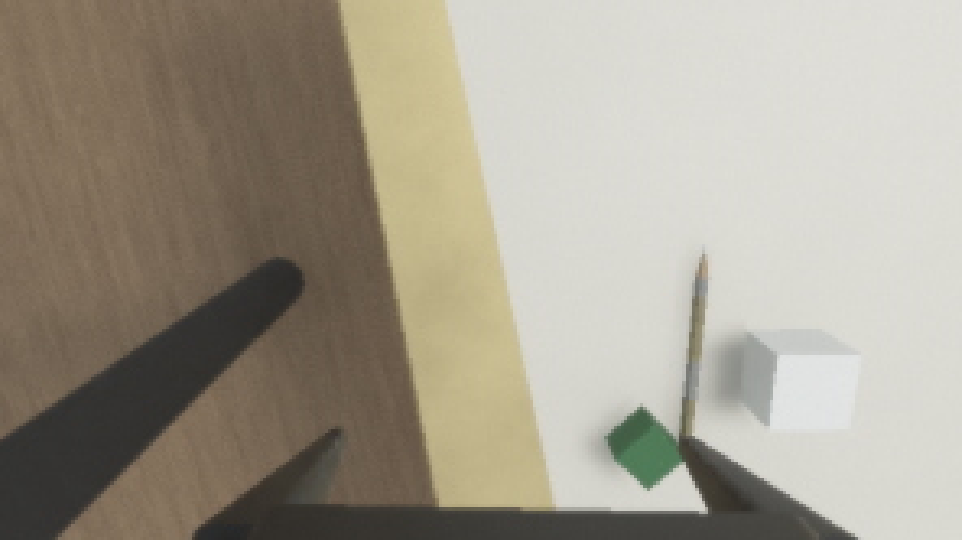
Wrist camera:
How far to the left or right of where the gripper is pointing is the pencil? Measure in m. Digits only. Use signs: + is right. 0.106
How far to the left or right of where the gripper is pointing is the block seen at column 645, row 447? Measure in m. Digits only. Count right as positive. 0.079
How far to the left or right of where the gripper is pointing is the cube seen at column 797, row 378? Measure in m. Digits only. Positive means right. 0.147
